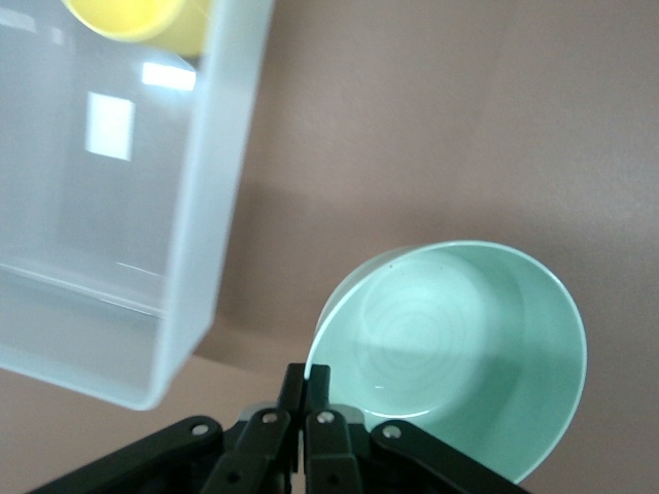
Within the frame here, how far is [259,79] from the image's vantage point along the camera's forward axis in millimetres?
295

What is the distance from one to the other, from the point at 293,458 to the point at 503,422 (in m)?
0.110

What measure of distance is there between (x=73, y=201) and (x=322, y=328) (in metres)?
0.289

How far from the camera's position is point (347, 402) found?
19.7 cm

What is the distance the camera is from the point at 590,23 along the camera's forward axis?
264 mm

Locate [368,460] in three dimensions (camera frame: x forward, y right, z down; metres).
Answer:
(0.108, 0.010, 0.057)

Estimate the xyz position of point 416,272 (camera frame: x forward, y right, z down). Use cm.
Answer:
(19.2, 4.0, 1.0)

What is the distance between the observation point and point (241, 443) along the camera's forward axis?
0.101m

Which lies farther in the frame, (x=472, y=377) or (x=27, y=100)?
(x=27, y=100)

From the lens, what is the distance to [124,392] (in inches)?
10.01

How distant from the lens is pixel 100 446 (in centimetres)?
38.7

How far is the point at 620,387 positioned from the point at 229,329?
32.3 centimetres

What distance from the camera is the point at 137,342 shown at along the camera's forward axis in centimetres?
30.8

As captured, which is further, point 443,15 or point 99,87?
point 99,87

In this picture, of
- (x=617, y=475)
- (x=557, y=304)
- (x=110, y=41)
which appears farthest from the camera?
(x=617, y=475)

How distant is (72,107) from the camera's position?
0.314 m

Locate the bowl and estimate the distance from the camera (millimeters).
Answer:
[463,351], 201 millimeters

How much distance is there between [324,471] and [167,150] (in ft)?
0.951
